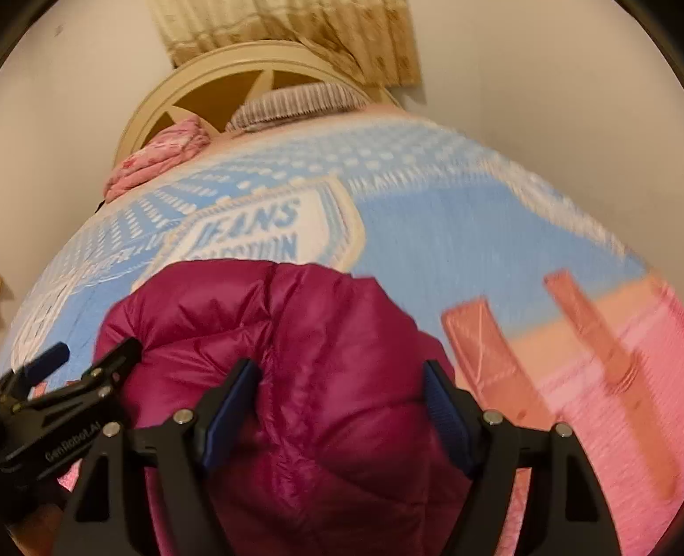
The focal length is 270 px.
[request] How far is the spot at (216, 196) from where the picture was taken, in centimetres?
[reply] 51.1
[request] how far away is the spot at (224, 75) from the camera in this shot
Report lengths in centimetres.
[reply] 109.8
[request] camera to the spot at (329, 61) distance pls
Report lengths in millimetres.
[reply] 1147
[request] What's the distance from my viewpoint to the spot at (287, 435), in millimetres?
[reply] 88
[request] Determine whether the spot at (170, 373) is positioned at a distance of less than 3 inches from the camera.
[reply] no
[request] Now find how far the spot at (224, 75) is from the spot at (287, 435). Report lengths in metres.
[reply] 1.680
